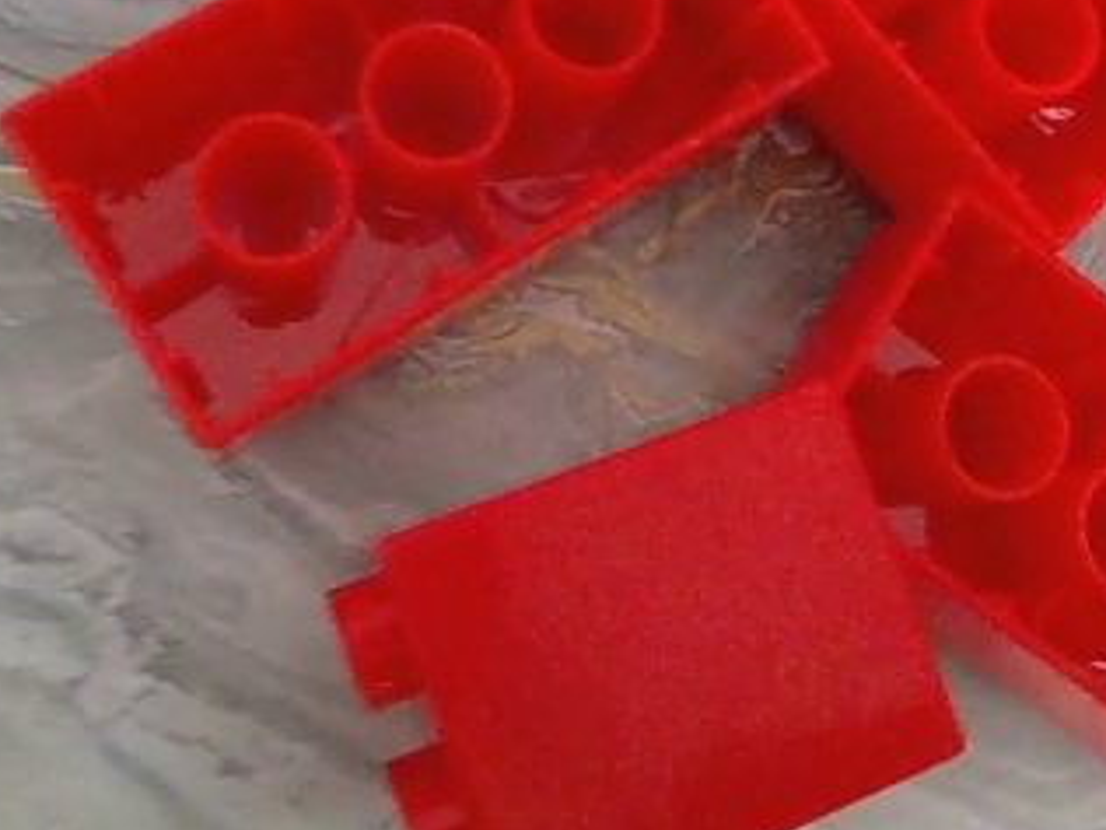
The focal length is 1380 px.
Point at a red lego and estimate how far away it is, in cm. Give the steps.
Position in the image: (666, 649)
Edge pixels: (392, 766), (906, 573)
Span in the image = √((906 − 392)² + (766 − 573)²) = 549 px
Actual span ≈ 4.2 cm
Depth = focal length × actual span / span in the image = 1380 × 4.2 / 549 = 10.6 cm
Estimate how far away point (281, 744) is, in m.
0.127
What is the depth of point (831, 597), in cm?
10.6
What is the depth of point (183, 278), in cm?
12.0
